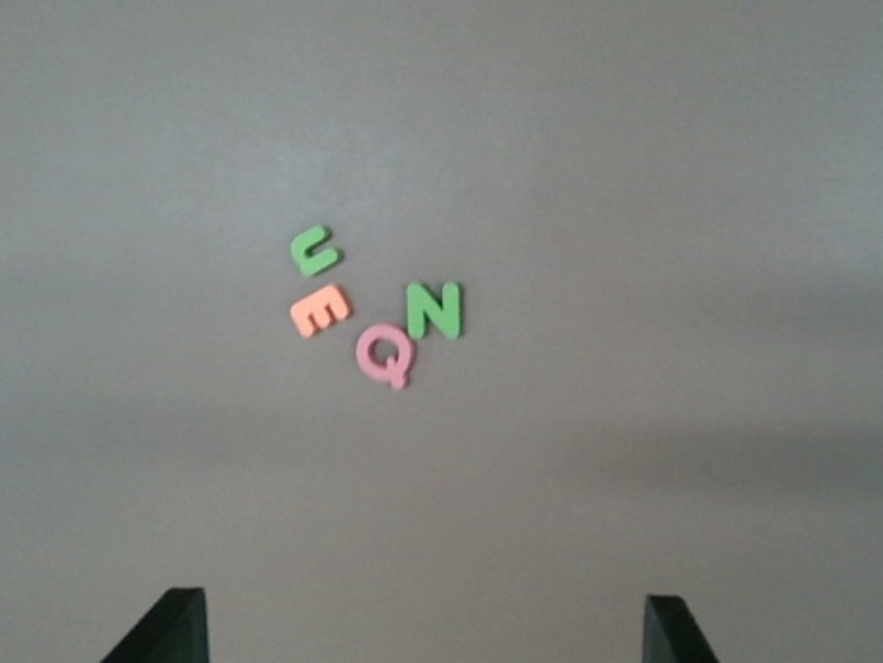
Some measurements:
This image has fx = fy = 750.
From the gripper, is the small green letter at <426, 311> toward the left or right edge of the image?
=> left
Looking at the picture, are the fingertips to the right or to the left of the pink letter at <393, 370>?
=> right
Which vertical direction in the image leads the gripper toward the pink letter at <393, 370>?
=> up
